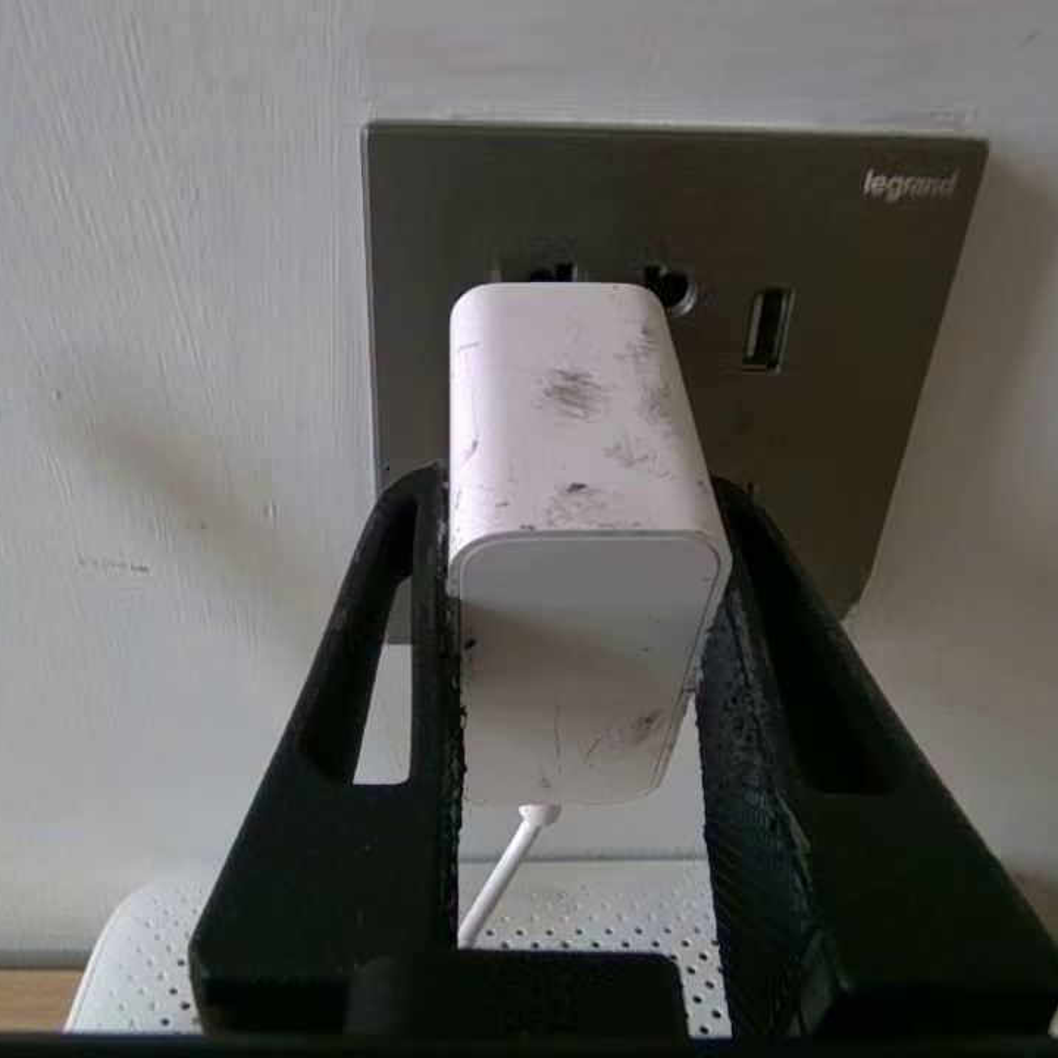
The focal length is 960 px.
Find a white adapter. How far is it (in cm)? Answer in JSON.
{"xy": [573, 440], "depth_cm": 10.5}
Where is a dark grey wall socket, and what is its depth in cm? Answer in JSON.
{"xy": [838, 353], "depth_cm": 14.7}
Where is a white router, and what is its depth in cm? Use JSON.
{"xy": [138, 954], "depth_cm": 19.2}
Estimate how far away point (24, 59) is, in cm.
13.3
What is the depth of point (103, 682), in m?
0.191
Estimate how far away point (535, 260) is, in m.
0.140
